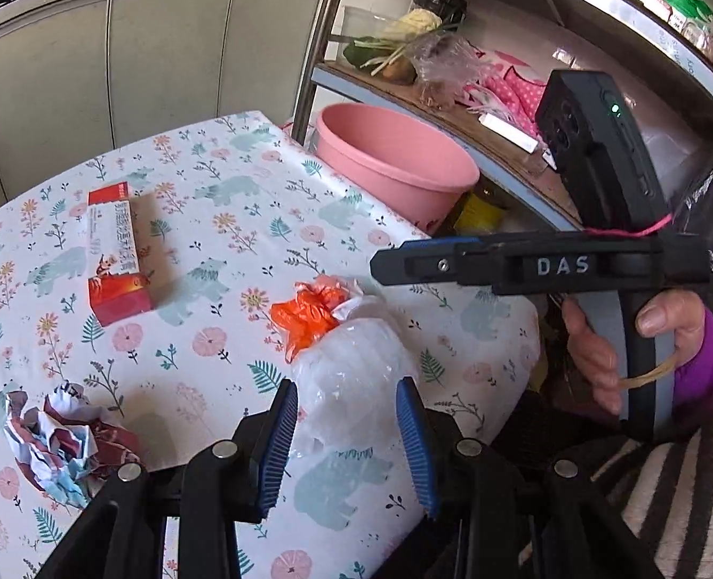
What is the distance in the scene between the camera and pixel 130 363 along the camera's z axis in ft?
0.543

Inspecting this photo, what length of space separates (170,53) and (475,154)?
0.917m

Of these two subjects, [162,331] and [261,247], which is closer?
[162,331]

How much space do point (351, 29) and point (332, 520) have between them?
79.5 centimetres

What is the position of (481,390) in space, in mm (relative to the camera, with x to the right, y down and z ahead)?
(86, 69, 208)

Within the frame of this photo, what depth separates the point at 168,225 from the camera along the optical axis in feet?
0.807

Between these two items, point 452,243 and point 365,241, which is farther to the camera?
point 365,241

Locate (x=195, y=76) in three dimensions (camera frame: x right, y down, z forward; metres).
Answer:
(-0.515, -0.704, 0.814)

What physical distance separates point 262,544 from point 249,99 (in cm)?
131.2

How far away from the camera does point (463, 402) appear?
7.86 inches

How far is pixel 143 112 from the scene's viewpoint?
2.492 feet

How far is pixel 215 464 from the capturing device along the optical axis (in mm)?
68

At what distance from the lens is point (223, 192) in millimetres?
291

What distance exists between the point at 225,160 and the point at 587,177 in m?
0.339

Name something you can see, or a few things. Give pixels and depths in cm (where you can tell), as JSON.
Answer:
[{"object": "floral table", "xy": [223, 195], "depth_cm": 28.9}, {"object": "metal rack", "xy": [319, 39], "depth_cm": 58.2}, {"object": "striped garment", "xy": [697, 502]}, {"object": "pink bucket", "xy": [394, 157], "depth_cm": 51.2}, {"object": "crumpled paper ball", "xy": [57, 439]}, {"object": "red carton", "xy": [113, 257], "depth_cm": 18.2}]

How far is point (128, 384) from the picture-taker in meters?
0.157

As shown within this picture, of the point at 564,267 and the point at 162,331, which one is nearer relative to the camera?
the point at 564,267

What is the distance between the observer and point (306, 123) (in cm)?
75.4
